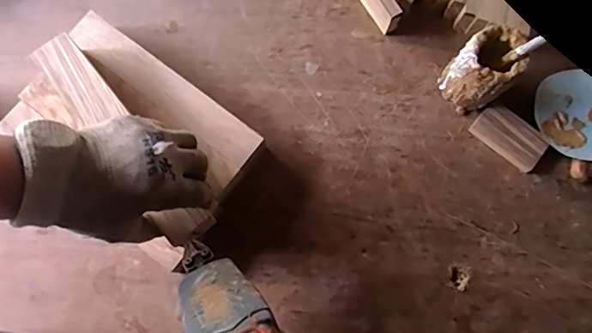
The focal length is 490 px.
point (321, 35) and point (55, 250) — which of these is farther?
point (321, 35)

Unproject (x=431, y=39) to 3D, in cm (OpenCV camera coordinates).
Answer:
(16.6, -15.4, 59.3)

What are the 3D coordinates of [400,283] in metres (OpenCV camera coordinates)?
(0.115, 0.129, 0.536)

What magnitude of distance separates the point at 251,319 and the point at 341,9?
418mm

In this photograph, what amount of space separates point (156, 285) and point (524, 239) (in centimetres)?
41.5

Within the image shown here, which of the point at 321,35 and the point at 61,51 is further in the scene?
the point at 321,35

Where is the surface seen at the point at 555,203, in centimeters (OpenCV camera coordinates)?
(29.6, 4.3, 55.4)

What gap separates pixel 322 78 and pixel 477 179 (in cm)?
21.7

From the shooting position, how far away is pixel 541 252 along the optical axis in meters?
0.542

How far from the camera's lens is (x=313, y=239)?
21.53 inches

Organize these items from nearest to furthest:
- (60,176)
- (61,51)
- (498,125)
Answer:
1. (60,176)
2. (61,51)
3. (498,125)

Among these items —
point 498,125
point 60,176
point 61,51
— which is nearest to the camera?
point 60,176

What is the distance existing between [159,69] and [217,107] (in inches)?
3.14

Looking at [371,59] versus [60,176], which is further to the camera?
[371,59]

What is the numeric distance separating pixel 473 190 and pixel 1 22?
60.4 cm

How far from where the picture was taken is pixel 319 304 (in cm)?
53.0

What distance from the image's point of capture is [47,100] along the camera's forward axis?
54.1 centimetres

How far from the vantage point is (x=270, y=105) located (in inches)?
22.84

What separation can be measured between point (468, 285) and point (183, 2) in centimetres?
47.5

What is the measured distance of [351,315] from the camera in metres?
0.528

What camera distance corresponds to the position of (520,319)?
0.527m

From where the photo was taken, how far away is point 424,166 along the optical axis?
564 millimetres

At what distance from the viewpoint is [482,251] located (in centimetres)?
54.2
